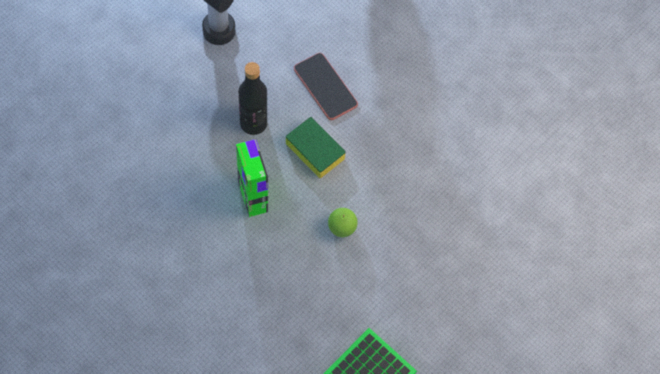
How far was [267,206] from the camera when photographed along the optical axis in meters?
2.537

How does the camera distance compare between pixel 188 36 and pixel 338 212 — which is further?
pixel 188 36

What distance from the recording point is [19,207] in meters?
2.548

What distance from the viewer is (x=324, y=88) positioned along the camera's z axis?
2690 millimetres

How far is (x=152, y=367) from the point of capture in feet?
7.928

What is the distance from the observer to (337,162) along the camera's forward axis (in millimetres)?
2605

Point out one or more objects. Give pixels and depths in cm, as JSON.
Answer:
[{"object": "sponge", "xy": [315, 147], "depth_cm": 259.7}, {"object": "phone", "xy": [325, 86], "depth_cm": 269.2}]

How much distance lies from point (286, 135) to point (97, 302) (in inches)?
20.74

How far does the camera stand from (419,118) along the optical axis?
2678 mm

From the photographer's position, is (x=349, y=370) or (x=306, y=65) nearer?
(x=349, y=370)

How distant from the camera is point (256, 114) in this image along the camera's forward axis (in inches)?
100.87

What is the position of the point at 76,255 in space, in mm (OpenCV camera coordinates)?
(-519, 140, 2509)

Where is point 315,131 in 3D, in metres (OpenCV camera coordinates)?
(-0.031, -0.119, 2.614)

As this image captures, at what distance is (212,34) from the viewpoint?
2.704m

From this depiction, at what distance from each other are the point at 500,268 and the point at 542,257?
0.306 ft

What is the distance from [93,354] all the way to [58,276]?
18.2 cm

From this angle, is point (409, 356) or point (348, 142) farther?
point (348, 142)

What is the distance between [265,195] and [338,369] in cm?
38.1
